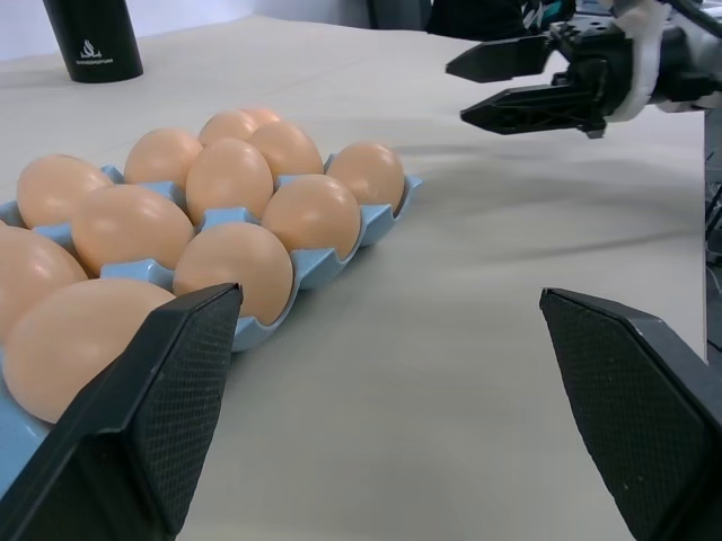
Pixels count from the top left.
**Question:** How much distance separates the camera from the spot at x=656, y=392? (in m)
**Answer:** 0.065m.

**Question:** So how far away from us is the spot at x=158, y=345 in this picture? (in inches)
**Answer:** 2.7in.

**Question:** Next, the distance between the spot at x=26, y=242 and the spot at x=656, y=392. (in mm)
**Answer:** 180mm.

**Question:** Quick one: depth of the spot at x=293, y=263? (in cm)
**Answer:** 18.6cm.

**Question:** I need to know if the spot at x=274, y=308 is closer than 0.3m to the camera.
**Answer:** Yes.

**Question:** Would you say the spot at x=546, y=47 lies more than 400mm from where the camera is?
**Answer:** No.

